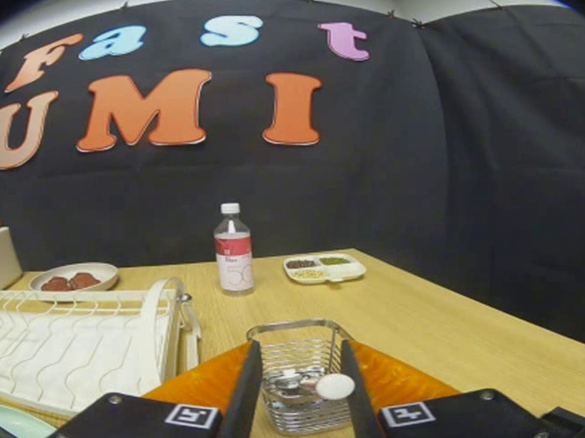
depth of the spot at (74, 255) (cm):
63.5
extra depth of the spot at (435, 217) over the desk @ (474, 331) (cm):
57.8
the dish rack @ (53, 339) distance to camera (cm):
27.3
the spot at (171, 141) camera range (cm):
68.4
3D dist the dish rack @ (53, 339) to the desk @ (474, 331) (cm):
58.2
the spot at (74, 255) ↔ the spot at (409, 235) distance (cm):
98.1
